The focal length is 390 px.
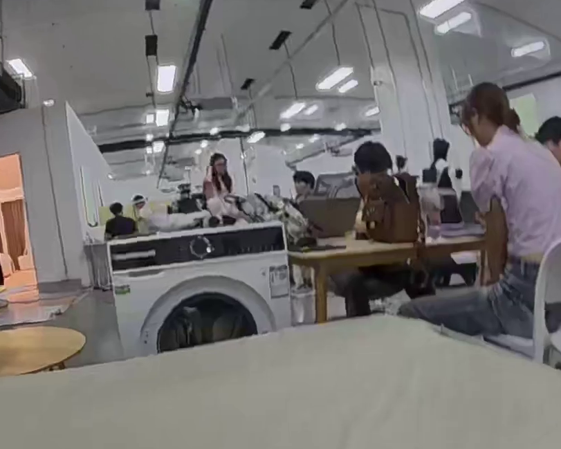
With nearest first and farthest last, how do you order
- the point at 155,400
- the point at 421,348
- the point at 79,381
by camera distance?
the point at 155,400
the point at 79,381
the point at 421,348

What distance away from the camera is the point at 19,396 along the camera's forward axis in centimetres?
61.6

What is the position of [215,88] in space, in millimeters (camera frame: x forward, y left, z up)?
(7844, 1171, 2811)

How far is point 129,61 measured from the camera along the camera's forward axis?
677.6cm

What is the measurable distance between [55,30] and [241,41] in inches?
142.62

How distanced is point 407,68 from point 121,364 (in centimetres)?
693.0

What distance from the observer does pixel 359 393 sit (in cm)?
63.4

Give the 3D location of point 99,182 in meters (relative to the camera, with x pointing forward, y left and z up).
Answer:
(6.826, 3.300, 0.874)

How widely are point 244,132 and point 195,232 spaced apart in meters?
6.92

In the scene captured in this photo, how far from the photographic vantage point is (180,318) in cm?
123.9

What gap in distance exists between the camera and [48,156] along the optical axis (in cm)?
539.8

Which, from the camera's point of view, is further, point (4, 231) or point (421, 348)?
point (4, 231)

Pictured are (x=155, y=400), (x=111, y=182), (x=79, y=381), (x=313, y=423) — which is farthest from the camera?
(x=111, y=182)

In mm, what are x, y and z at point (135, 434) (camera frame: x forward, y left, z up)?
(500, 205, -313)

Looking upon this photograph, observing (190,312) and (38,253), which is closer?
(190,312)

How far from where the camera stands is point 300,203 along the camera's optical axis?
5.627 ft

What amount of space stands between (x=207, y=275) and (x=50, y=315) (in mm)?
3594

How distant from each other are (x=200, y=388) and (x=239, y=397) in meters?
0.09

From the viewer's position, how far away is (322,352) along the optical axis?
85.9 cm

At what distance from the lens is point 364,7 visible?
6.59 m

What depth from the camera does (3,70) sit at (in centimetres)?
441.3

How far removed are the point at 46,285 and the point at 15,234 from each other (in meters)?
1.00

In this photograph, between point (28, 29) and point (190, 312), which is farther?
point (28, 29)
